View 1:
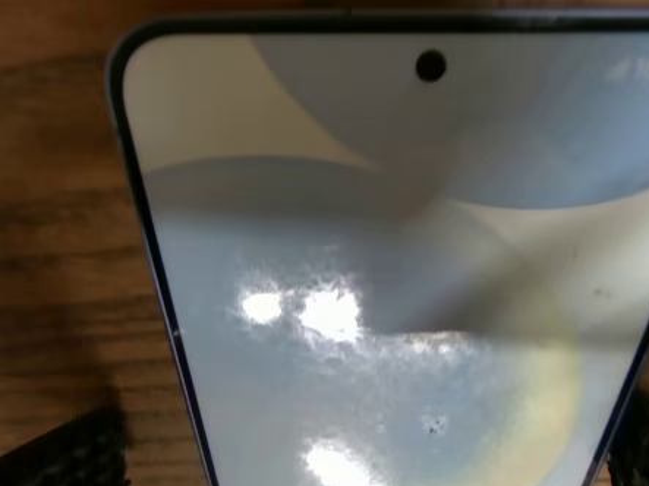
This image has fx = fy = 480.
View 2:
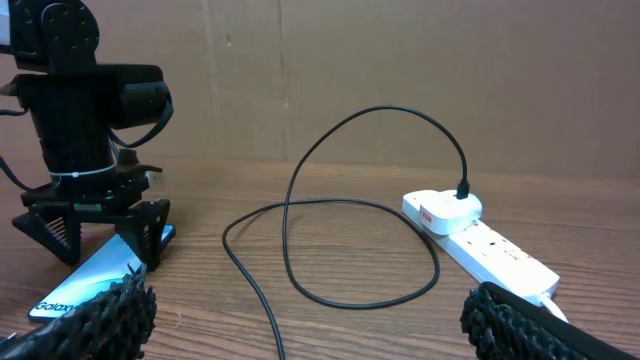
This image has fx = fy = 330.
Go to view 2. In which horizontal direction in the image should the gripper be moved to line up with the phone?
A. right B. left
B
